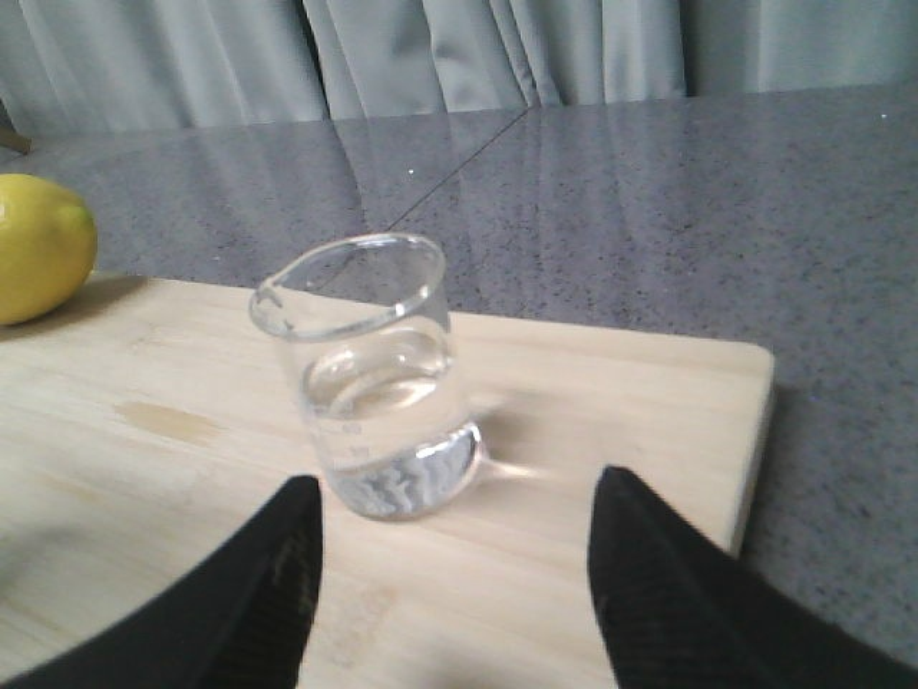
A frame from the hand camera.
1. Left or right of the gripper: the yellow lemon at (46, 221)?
Left, as far as I can tell.
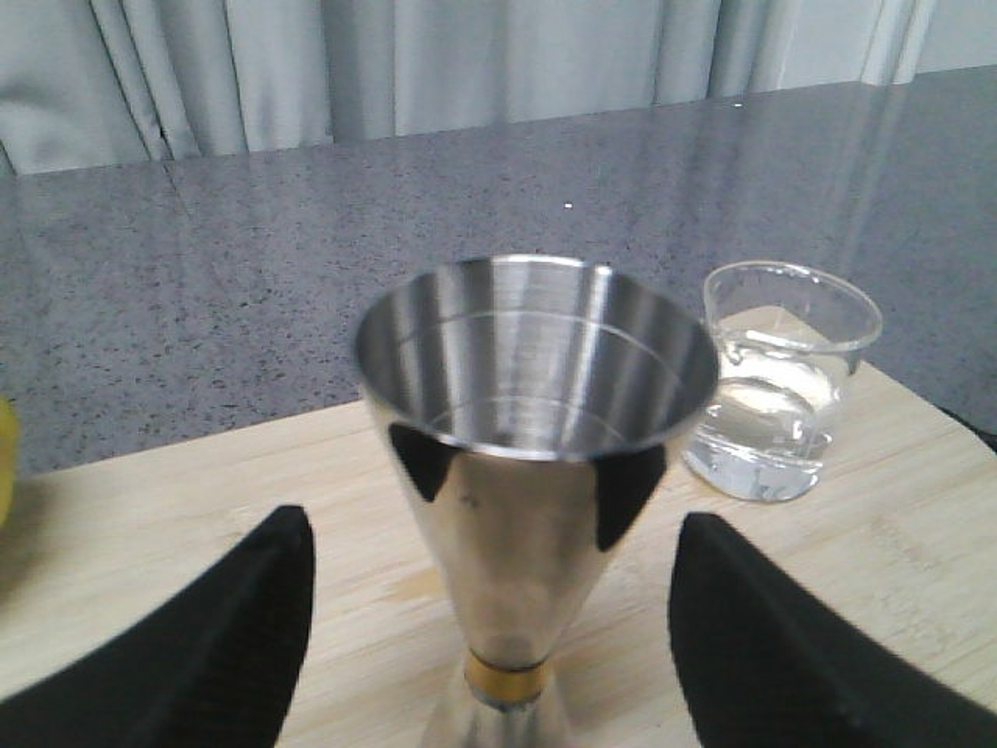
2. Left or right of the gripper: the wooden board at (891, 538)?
Right, as far as I can tell.
